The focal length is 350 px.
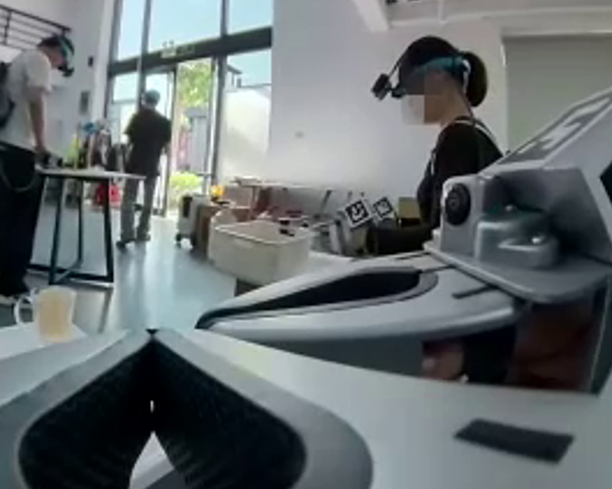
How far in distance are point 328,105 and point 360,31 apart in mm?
883

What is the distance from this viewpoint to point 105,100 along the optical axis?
5.133 m

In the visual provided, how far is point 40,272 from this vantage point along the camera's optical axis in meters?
1.919

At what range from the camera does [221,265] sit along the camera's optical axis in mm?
1235

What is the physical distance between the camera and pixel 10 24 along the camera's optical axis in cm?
380.3

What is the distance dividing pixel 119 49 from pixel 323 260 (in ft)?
19.346

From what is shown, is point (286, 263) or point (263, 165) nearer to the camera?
point (286, 263)

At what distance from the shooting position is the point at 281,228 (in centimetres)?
150.8

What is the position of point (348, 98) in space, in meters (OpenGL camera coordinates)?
(0.525, 1.504, -3.695)

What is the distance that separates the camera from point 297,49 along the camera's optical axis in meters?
3.748

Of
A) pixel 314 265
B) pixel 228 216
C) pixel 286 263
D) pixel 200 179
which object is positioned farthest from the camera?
pixel 200 179

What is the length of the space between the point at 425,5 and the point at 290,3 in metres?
1.531

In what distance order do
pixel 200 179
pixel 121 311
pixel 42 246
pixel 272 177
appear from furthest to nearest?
pixel 200 179, pixel 272 177, pixel 42 246, pixel 121 311

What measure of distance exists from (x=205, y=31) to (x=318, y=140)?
8.456ft

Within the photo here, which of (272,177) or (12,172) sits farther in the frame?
(272,177)

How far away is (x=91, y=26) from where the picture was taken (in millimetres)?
4702

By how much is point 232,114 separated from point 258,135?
1.655 ft

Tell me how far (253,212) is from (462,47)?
8.798 feet

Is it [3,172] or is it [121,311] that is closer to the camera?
[3,172]

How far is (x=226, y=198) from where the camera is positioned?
4001mm

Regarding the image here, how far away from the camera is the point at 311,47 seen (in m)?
3.697

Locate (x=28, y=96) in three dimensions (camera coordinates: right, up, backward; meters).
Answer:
(-1.327, 0.702, -1.240)

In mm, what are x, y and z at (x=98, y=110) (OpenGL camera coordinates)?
(-3512, 2299, -5045)
